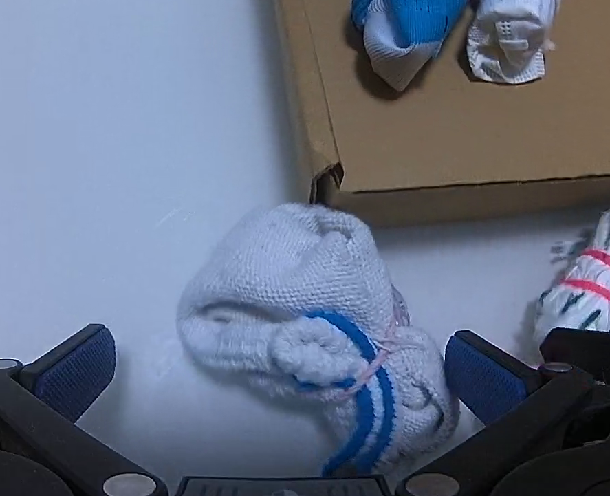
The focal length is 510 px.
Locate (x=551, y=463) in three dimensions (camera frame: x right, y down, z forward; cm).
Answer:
(3.5, 3.1, 6.6)

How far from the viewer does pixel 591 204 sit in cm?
20.8

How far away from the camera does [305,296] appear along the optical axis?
0.146 metres

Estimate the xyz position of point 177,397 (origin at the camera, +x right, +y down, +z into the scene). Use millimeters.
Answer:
(-43, 51, 174)

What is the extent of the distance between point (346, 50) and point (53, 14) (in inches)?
5.36

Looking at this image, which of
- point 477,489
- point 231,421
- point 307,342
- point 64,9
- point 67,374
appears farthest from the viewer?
point 64,9

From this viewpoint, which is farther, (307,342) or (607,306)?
(607,306)

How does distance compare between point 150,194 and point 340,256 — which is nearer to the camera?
point 340,256

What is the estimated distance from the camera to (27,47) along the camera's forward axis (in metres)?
0.206

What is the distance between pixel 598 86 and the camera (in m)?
0.230

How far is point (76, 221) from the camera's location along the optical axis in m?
0.187

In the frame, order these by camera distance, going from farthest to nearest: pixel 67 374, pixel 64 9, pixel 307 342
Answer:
pixel 64 9 → pixel 307 342 → pixel 67 374

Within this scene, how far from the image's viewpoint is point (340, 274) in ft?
0.486

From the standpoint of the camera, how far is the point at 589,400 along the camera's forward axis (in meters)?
0.088

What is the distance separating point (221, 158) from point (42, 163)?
0.072 meters

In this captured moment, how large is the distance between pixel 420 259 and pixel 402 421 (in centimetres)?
7.0

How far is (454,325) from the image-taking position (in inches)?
7.61

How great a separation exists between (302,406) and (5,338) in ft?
0.360

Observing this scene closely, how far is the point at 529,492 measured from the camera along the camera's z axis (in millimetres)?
61

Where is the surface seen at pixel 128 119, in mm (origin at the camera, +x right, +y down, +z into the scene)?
(-70, -51, 201)

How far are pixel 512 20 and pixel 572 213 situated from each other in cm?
8.6

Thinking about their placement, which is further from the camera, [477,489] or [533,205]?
[533,205]

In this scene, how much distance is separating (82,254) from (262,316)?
7.9 centimetres
